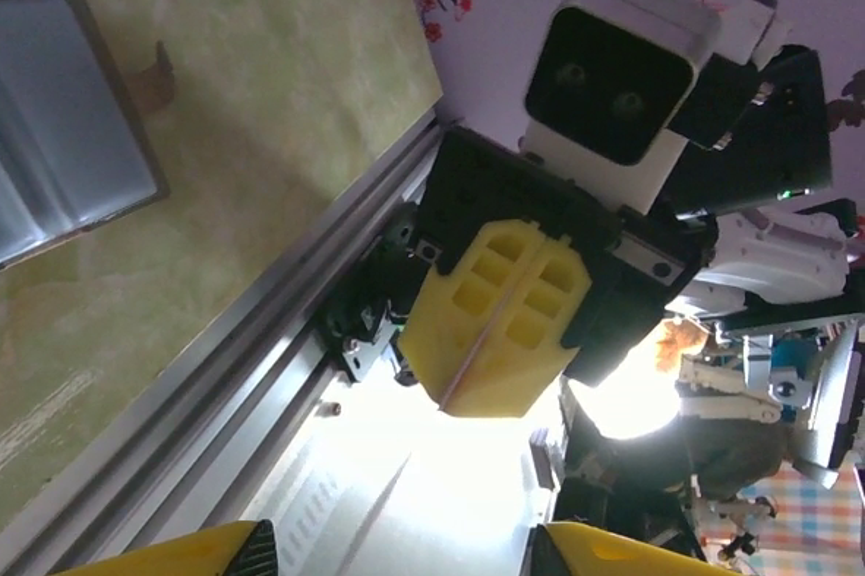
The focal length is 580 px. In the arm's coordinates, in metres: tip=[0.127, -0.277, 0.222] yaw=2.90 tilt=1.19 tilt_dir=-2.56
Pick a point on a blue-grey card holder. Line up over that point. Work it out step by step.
Blue-grey card holder: pixel (32, 144)
Where the gripper would land: left of the image
Error right in the image ≈ 0.020 m
Error up in the image ≈ 0.143 m
Image right, in the arm's axes = (cos(yaw), sin(yaw)) = (cos(2.90), sin(2.90)) = (-0.971, 0.239)
Image up, in the arm's axes = (-sin(yaw), cos(yaw)) = (-0.239, -0.971)
Move = error right · image right + error up · image up = 0.020 · (-0.971, 0.239) + 0.143 · (-0.239, -0.971) = (-0.054, -0.134) m
Target = tip + move = (0.127, -0.277) + (-0.054, -0.134) = (0.073, -0.411) m
Length of the move = √((-0.054)² + (-0.134)²) = 0.144 m
Lined up already (within 0.02 m)? 0.144 ≥ 0.02, so no
